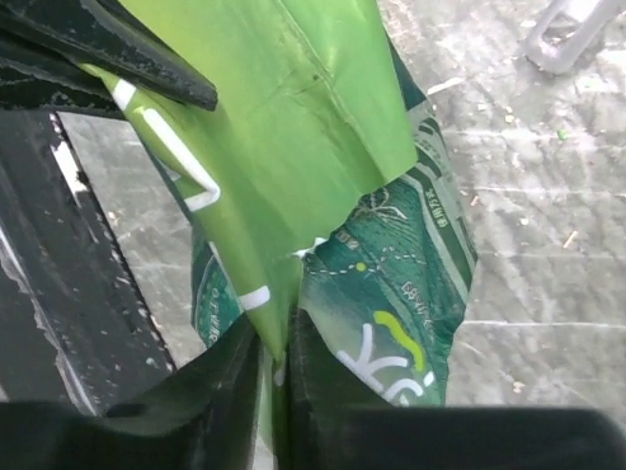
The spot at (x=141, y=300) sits 29.9 cm from the camera.
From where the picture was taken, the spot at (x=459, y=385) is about 29.4 cm away.
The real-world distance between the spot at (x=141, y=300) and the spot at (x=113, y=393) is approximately 6.7 cm.
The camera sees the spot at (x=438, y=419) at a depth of 3.4 cm.
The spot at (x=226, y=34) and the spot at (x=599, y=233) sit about 23.0 cm from each other.
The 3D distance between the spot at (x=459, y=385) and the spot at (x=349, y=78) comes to 21.3 cm.
